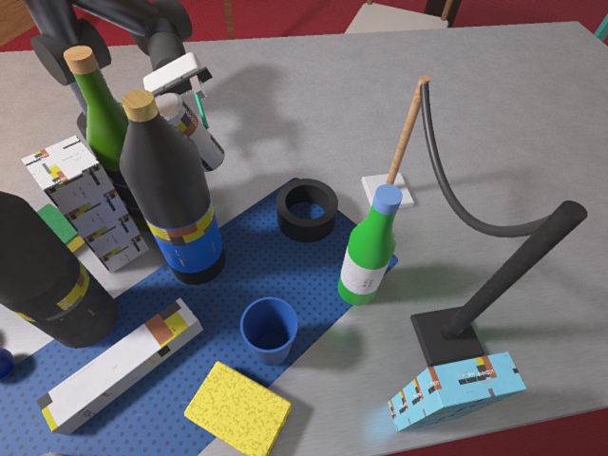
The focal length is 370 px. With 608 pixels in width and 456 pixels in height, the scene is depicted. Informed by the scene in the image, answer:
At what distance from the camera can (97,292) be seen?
49.5cm

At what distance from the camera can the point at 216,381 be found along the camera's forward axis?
47.6 cm

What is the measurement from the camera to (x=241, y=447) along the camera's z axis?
1.426ft

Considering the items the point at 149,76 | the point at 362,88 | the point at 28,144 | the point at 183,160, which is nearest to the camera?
the point at 183,160

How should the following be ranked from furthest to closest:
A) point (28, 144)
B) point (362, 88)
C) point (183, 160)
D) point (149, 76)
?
point (362, 88) > point (28, 144) > point (149, 76) > point (183, 160)

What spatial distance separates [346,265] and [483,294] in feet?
0.572

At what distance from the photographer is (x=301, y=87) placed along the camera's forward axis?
90.1cm

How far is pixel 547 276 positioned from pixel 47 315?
2.403ft

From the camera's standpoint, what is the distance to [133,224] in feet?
1.843

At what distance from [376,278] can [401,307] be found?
4.02 inches

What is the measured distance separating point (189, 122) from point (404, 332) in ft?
1.444

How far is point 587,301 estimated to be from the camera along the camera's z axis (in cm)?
59.9

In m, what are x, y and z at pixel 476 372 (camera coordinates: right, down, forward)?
(0.166, 0.140, 0.359)

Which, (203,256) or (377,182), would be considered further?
(377,182)

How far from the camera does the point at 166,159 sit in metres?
0.391

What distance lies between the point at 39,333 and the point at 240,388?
31.1 cm

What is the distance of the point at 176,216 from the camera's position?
1.459 ft

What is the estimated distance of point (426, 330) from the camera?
54.5 centimetres

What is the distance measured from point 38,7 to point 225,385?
618 mm

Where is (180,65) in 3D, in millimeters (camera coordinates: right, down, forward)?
(-208, -273, 623)

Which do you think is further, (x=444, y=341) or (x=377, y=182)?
(x=377, y=182)

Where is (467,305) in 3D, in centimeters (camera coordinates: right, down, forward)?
(20.4, 9.6, 46.3)
